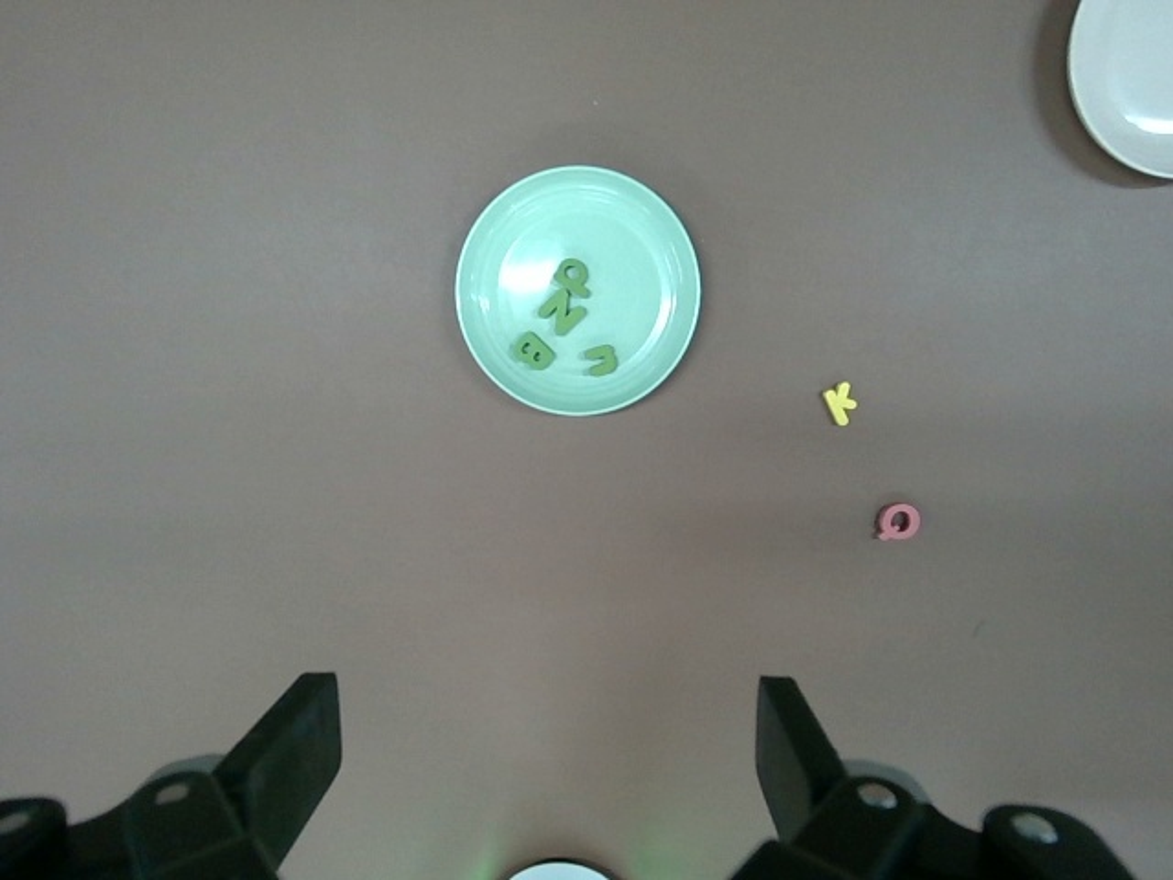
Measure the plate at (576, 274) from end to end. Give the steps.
Physical size ≈ 19.9 cm
Endpoints: (577, 167), (577, 415)
Size in the image = 415 - 167 = 248 px
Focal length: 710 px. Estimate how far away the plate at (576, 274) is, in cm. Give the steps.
Depth = focal length · physical size / size in the image = 710 · 19.9 / 248 = 57.0 cm
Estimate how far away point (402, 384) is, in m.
0.621
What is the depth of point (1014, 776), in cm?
67.0
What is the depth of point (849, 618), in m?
0.647
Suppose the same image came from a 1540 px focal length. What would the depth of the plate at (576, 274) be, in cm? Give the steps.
Depth = focal length · physical size / size in the image = 1540 · 19.9 / 248 = 123.6 cm
